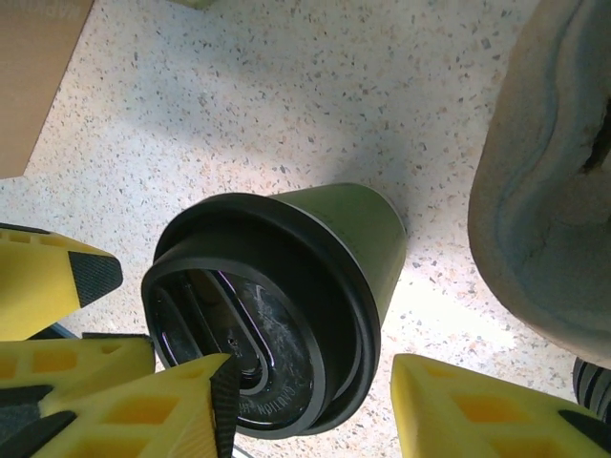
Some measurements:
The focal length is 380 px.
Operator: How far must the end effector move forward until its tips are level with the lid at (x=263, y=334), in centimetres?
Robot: Approx. 1.6 cm.
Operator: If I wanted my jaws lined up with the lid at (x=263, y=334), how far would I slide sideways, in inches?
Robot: Probably 0.6 in to the left.
